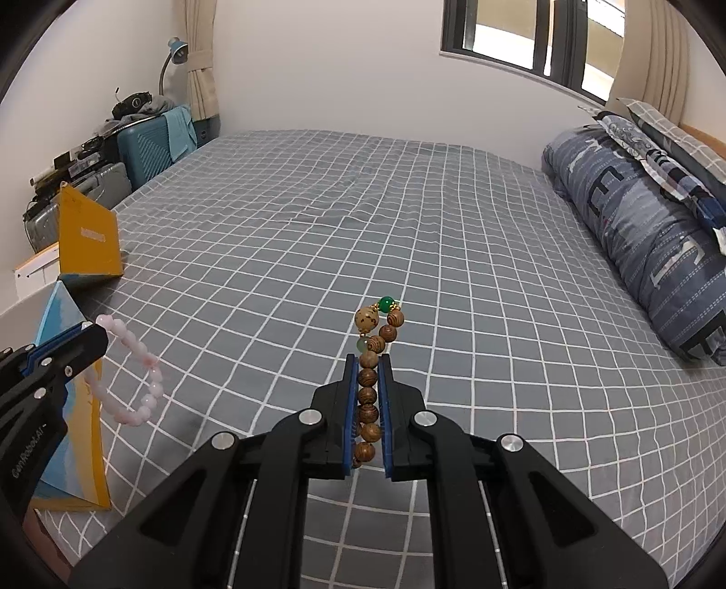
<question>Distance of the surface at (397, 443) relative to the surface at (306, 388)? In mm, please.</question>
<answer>213 millimetres</answer>
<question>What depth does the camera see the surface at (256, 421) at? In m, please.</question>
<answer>0.225 metres</answer>
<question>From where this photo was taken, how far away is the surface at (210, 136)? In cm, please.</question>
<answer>102.7 centimetres</answer>
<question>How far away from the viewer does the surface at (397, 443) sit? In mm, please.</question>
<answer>67 millimetres</answer>
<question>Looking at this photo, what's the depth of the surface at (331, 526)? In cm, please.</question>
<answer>16.3 centimetres</answer>
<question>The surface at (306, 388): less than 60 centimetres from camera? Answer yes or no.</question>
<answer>Yes</answer>
